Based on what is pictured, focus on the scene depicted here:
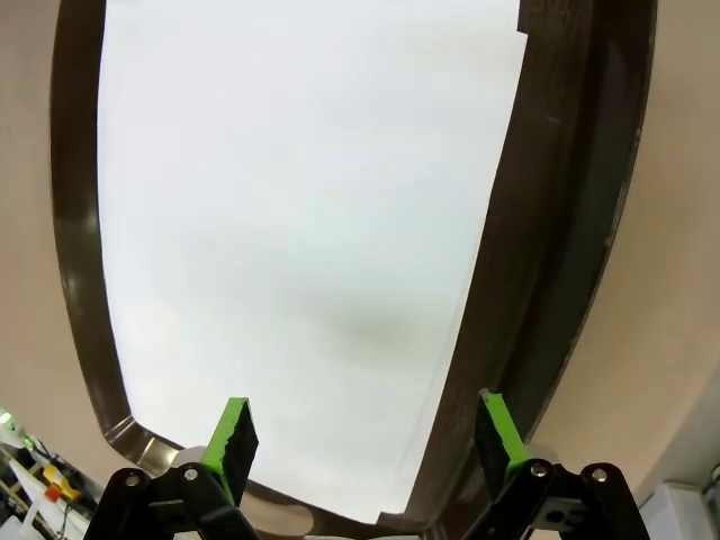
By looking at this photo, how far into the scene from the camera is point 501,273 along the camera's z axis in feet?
0.552

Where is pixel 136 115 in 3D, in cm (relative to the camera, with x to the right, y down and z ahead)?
(-12.3, -8.9, 18.2)

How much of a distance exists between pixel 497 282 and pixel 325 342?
90mm

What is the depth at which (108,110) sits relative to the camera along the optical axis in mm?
185

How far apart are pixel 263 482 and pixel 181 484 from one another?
0.207 m

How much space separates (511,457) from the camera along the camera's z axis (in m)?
0.095

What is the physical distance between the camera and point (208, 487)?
0.084 metres

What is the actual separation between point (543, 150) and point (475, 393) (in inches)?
4.70

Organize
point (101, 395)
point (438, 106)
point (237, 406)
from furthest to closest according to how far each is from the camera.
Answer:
point (101, 395), point (438, 106), point (237, 406)

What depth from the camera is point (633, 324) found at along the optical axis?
160 mm

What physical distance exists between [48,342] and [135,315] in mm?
161

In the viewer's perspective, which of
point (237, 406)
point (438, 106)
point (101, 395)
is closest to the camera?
point (237, 406)

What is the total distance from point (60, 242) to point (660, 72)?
325 mm

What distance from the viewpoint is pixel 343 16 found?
0.143m

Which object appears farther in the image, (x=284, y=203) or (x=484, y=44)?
(x=284, y=203)

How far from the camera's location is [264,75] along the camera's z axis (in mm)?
160

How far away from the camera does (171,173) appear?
0.190 m

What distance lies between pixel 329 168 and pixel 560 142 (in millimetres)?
97

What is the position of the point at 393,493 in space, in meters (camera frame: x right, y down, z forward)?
(0.018, 0.136, 0.237)

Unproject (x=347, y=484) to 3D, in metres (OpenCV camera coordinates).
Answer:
(-0.012, 0.132, 0.244)

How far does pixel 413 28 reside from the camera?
0.456 feet

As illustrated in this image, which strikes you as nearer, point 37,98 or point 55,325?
point 37,98

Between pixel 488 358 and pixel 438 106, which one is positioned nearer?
pixel 438 106
